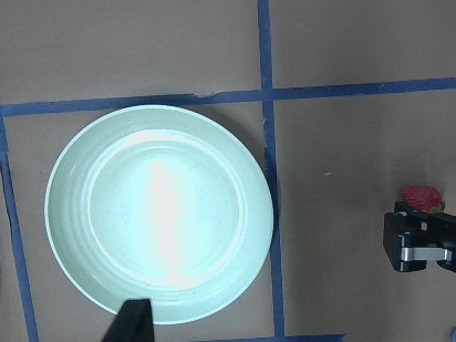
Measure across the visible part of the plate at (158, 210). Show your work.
True size: about 19.8 cm
Opposite edges: (48, 184), (269, 242)
Apparent size = sqrt((269 - 48)^2 + (242 - 184)^2) = 228 px
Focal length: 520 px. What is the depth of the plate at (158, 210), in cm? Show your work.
Depth = focal length * true size / apparent size = 520 * 19.8 / 228 = 45.2 cm
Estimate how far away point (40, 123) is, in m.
0.46
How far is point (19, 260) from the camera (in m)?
0.48
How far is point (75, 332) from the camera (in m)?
0.50
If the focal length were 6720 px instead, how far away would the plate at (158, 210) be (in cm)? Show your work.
Depth = focal length * true size / apparent size = 6720 * 19.8 / 228 = 583.6 cm
